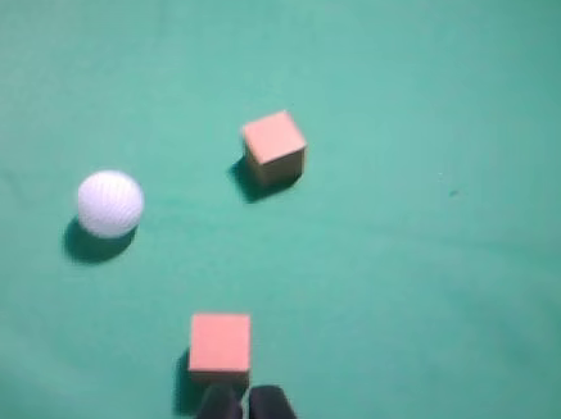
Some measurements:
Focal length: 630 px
The white dimpled ball is approximately 4 centimetres in width.
The camera is separated from the white dimpled ball by 37 centimetres.
